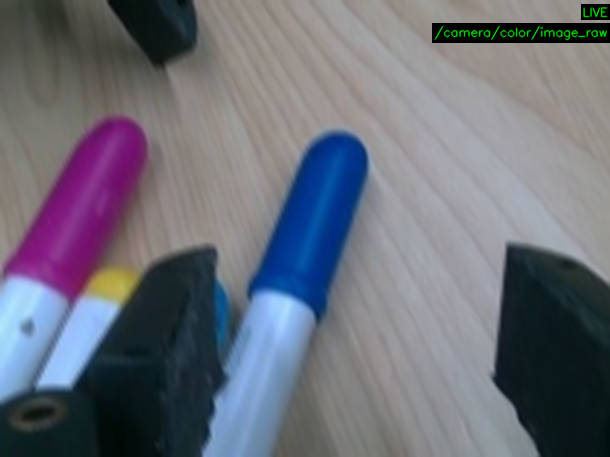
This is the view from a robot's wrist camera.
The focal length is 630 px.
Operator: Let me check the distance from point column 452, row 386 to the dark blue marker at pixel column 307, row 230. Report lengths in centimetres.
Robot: 4.6 centimeters.
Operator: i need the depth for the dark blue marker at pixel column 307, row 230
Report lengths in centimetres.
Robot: 13.5 centimeters.
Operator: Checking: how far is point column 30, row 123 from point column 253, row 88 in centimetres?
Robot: 6.0 centimeters.
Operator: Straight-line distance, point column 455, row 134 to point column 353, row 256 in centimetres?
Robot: 4.7 centimeters.
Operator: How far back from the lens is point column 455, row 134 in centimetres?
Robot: 17.0 centimeters.
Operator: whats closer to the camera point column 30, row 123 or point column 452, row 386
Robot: Point column 452, row 386.
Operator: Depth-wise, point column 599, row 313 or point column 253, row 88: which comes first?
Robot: Point column 599, row 313.
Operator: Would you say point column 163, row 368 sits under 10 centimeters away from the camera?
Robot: Yep.
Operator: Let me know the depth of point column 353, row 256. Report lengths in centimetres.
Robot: 14.9 centimeters.
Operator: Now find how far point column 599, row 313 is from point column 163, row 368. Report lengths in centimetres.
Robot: 5.1 centimeters.
